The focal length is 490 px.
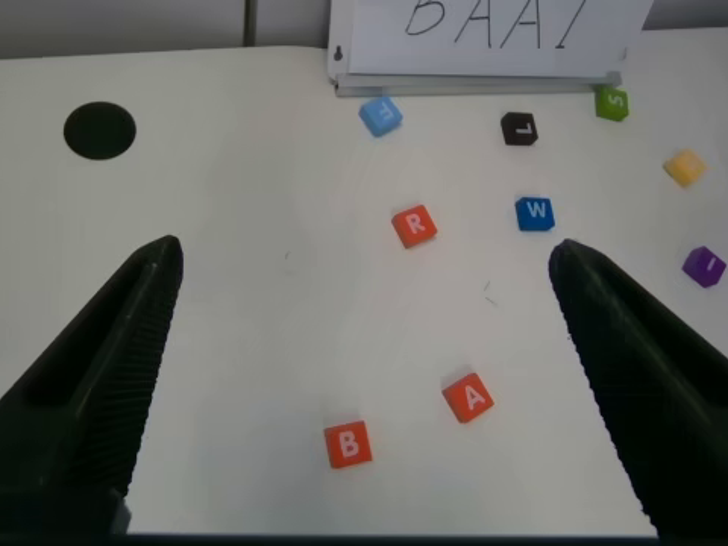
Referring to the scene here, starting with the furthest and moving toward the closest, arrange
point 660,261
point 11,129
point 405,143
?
1. point 660,261
2. point 405,143
3. point 11,129

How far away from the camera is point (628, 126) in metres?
0.571

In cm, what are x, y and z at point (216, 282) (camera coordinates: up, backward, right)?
(-0.8, -39.1, -12.1)

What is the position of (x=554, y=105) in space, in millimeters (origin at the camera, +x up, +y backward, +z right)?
(184, -551, 207)

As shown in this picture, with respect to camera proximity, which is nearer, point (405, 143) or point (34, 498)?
point (34, 498)

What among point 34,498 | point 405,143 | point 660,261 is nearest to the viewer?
point 34,498

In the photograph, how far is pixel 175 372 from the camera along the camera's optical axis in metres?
0.361

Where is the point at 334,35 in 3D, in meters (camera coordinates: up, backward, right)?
(0.219, -0.449, -0.028)

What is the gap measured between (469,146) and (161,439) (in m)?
0.387

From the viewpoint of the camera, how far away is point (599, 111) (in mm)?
557

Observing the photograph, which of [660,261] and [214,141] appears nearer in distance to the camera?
[214,141]

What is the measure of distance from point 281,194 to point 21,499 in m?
0.385

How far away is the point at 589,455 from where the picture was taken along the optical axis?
1.414 ft

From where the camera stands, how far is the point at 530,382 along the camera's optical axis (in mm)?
438

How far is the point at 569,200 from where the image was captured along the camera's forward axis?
0.514 m

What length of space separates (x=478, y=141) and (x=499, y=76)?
0.075 metres

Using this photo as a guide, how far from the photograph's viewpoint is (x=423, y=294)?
0.437 m

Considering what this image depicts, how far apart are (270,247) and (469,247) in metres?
0.185

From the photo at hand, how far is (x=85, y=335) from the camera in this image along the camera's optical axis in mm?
86

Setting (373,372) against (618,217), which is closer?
(373,372)

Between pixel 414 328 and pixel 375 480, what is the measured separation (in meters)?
0.126

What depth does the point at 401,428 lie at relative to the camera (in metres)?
0.394

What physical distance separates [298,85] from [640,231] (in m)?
0.380
